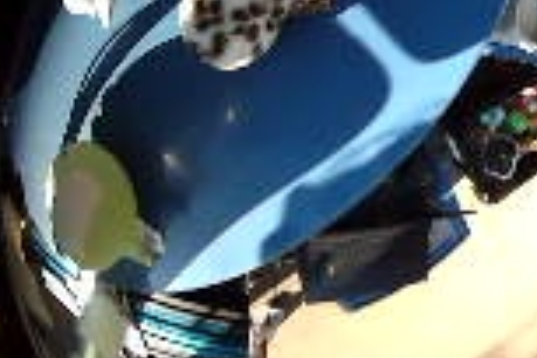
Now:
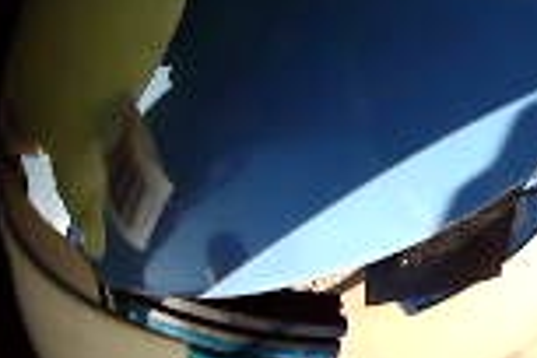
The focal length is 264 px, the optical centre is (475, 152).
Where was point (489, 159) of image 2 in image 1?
[277, 223]
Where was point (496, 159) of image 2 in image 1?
[283, 222]
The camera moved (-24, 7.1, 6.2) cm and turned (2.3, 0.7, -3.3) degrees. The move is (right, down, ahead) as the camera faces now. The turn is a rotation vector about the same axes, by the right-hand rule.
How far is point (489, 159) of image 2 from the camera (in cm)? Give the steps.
In image 1: (277, 223)
Lens distortion: too large to triangulate
Depth by eye ≈ 18.2 cm
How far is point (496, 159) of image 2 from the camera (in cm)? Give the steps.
In image 1: (283, 222)
Lens distortion: too large to triangulate
Depth by eye ≈ 18.6 cm
